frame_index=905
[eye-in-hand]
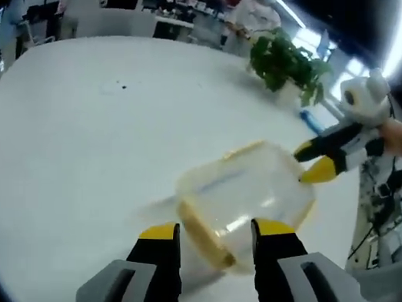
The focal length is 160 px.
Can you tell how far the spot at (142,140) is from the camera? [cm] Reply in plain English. It's 23.9cm away.
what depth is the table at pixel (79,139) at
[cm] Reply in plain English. About 19.4cm from the camera.
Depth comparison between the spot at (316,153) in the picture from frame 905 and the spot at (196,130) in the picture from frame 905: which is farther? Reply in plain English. Probably the spot at (196,130) in the picture from frame 905.
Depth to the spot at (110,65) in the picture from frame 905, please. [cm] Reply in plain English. Around 36.8cm.
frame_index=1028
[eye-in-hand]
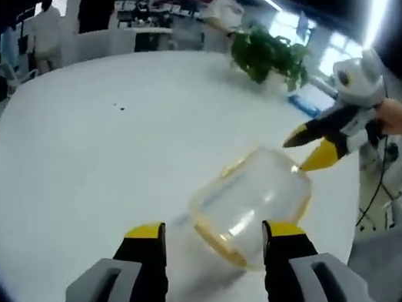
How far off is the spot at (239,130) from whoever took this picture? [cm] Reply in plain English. Looks like 38.7cm.
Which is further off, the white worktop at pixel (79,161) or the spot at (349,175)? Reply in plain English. My answer is the spot at (349,175).
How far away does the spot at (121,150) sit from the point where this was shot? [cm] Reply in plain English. Roughly 27.3cm from the viewpoint.
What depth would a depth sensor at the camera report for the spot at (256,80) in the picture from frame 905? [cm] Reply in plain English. About 75.3cm from the camera.
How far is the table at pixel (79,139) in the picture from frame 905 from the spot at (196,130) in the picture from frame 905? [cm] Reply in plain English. Roughly 20.6cm in a straight line.
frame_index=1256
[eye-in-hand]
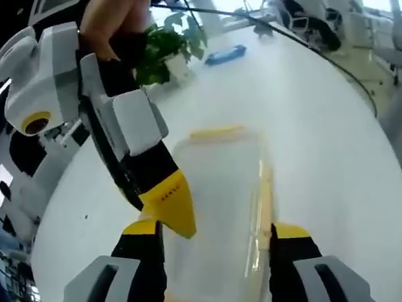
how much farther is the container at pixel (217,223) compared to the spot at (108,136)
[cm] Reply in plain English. 10.5cm farther.
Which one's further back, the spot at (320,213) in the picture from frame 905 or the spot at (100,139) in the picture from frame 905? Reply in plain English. The spot at (320,213) in the picture from frame 905 lies farther out.
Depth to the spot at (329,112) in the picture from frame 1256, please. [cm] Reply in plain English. Roughly 20.3cm from the viewpoint.
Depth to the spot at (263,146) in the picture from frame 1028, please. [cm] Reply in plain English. 36.4cm from the camera.
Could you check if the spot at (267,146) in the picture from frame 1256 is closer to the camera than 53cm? yes
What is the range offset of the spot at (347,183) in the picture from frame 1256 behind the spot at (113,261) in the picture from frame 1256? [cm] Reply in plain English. It's 7.7cm farther away.
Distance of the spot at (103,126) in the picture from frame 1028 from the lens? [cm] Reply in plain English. Roughly 30.5cm.
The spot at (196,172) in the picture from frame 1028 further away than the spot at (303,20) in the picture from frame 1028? no
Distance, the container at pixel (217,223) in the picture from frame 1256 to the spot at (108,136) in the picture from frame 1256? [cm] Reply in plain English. Looks like 15.6cm.
